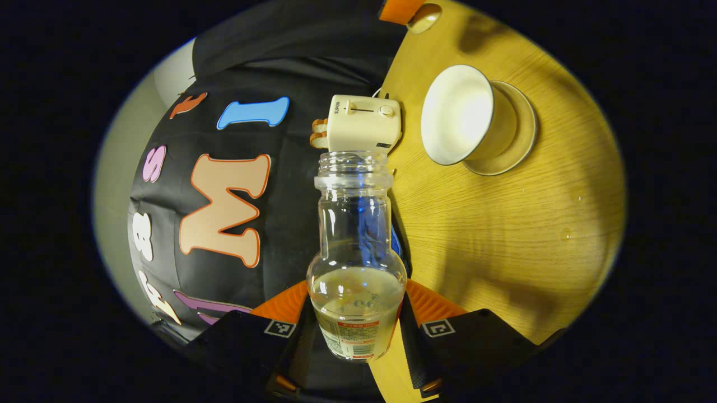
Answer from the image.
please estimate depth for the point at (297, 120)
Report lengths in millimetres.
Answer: That's 490 millimetres.
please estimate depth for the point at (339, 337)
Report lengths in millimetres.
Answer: That's 87 millimetres.
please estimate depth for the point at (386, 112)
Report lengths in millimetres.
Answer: That's 294 millimetres.
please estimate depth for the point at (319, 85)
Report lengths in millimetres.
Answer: That's 486 millimetres.
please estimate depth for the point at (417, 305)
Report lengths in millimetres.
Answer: That's 92 millimetres.
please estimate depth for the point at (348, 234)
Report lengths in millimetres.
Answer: That's 92 millimetres.
